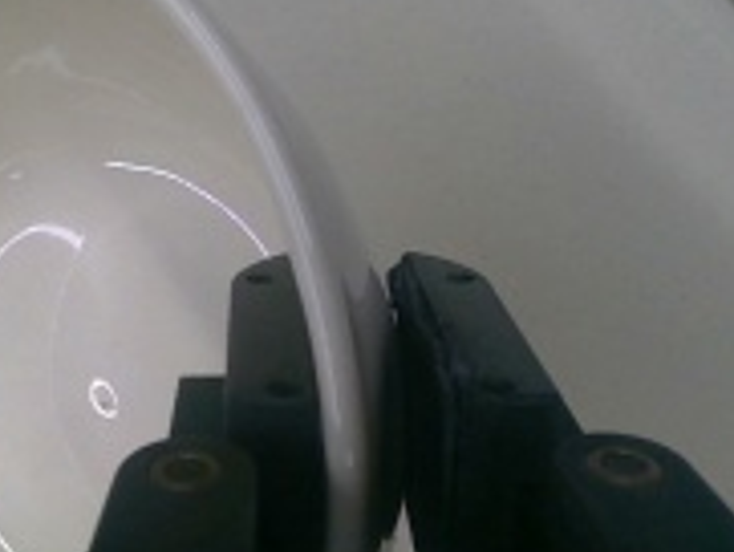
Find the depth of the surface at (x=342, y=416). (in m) 0.079 m
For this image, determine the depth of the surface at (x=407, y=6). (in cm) 21.3 cm
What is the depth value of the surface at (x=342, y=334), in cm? 8.3 cm
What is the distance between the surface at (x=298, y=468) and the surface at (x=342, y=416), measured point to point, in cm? 0.7 cm
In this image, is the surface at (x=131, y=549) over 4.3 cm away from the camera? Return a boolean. True
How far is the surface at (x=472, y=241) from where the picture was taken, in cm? 20.6 cm
